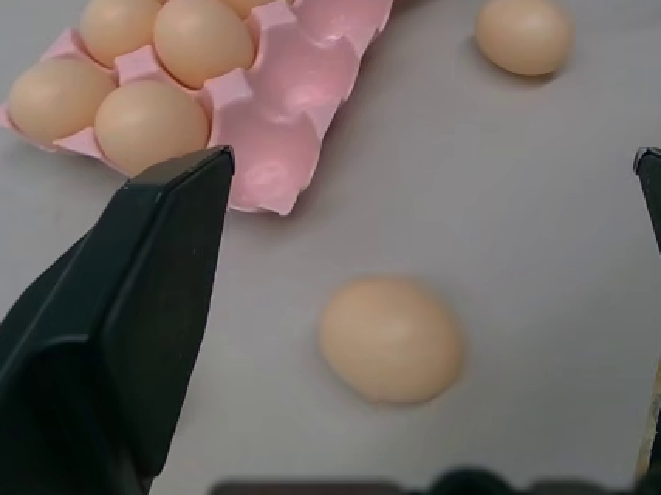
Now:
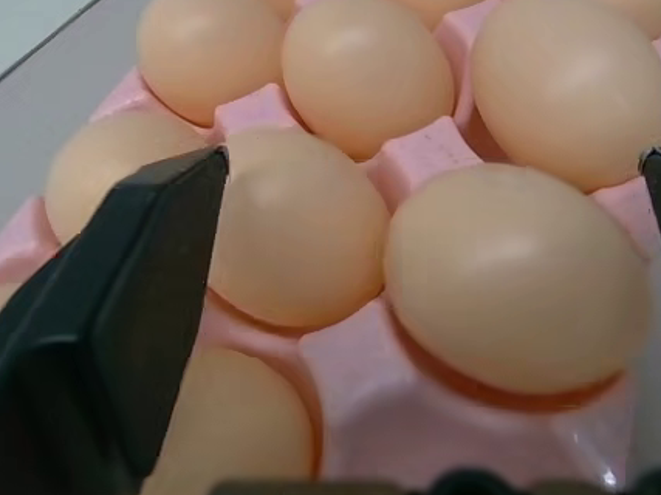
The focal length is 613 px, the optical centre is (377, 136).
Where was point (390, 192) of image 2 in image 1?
[254, 34]
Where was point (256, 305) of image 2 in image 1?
[187, 69]
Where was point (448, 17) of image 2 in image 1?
out of view
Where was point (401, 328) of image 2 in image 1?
[251, 80]
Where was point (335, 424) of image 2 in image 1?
[219, 112]
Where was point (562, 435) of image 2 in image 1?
[312, 116]
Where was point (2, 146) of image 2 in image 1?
[28, 19]
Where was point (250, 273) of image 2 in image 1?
[185, 53]
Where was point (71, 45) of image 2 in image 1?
out of view
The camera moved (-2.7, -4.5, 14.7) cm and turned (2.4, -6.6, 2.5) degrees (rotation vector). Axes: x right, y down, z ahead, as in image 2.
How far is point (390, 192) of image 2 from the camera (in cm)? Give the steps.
Same point in image 1: (254, 34)
Lens distortion: small
Without the rotation = (254, 34) rotated by (-2.4, 6.6, -2.5) degrees = (323, 66)
Disparity in y = 66 - 192 = -126 px
Pixels from centre = 66 - 136 = -70 px
Depth = (focal length * move down - pixels from centre * move ahead) / disparity = (613 * (-4.5) - (-70) * 14.7) / (-126) = (-2758.5 - (-1029)) / (-126) = -1729.5 / (-126) = 13.7 cm
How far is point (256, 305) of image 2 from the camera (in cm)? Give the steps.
Same point in image 1: (187, 69)
Lens distortion: small
Without the rotation = (187, 69) rotated by (-2.4, 6.6, -2.5) degrees = (260, 103)
Disparity in y = 103 - 305 = -202 px
Pixels from centre = 103 - 136 = -33 px
Depth = (focal length * move down - pixels from centre * move ahead) / disparity = (613 * (-4.5) - (-33) * 14.7) / (-202) = (-2758.5 - (-485.1)) / (-202) = -2273.4 / (-202) = 11.3 cm
